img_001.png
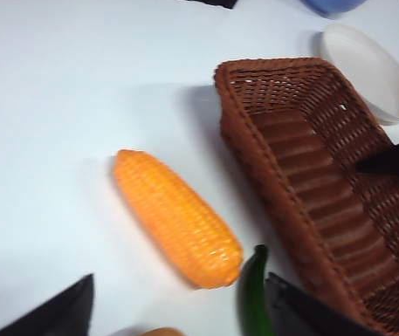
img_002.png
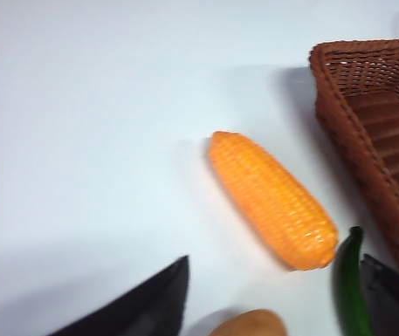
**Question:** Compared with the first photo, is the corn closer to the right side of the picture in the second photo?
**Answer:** yes

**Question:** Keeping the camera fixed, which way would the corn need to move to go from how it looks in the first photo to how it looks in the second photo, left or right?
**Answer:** right

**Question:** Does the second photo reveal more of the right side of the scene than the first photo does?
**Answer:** no

